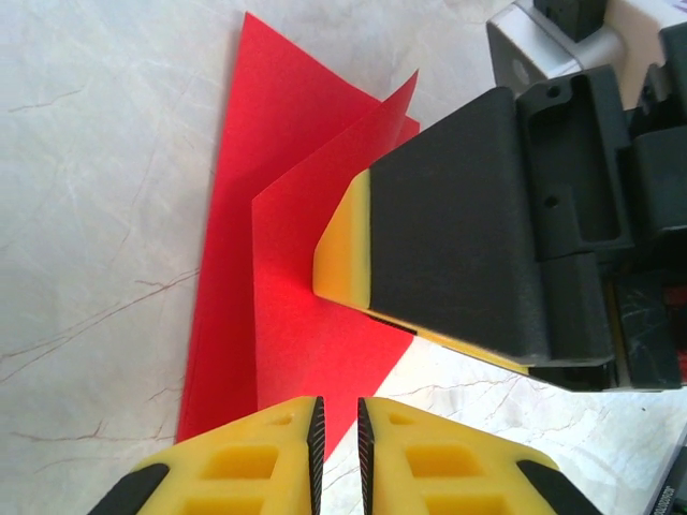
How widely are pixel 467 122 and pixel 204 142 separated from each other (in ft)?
0.252

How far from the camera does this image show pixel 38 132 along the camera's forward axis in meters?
0.101

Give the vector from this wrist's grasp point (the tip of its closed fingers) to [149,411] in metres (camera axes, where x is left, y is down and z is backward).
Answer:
(0.050, 0.005, -0.017)

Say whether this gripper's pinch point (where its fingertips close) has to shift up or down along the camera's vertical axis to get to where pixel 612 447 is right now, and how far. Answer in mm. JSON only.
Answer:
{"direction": "down", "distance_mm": 101}

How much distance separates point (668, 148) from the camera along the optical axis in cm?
7.5

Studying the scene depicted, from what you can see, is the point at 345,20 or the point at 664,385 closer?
the point at 664,385

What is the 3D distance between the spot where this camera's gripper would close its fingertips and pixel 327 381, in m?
0.055

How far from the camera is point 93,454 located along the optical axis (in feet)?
0.332

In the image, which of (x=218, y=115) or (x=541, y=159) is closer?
(x=541, y=159)

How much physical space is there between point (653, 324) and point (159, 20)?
0.150 m

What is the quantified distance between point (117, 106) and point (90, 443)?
0.087m

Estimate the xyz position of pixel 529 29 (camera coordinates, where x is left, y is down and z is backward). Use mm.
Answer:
(-61, -73, -133)

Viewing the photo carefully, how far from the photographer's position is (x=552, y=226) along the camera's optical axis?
3.38 inches

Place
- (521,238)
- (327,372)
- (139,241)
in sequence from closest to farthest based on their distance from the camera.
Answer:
(521,238)
(139,241)
(327,372)

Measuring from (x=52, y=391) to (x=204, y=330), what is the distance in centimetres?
3.8

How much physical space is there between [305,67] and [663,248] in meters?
0.126

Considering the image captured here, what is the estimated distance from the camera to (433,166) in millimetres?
99

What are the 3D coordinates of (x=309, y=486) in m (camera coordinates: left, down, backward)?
(0.005, 0.038, -0.070)

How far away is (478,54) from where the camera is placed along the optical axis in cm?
23.5

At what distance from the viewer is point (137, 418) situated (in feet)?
0.355

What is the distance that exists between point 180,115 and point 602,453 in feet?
1.092

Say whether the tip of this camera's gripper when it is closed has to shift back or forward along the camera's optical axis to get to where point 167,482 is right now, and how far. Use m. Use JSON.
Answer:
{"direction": "back", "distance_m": 0.034}

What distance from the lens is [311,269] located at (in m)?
0.145

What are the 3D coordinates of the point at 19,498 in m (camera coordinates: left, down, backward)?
(0.070, 0.053, -0.092)

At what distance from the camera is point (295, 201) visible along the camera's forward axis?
14.3cm

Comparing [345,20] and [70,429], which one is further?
[345,20]

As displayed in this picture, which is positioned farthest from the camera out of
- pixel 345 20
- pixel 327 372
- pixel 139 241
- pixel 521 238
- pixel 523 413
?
pixel 523 413
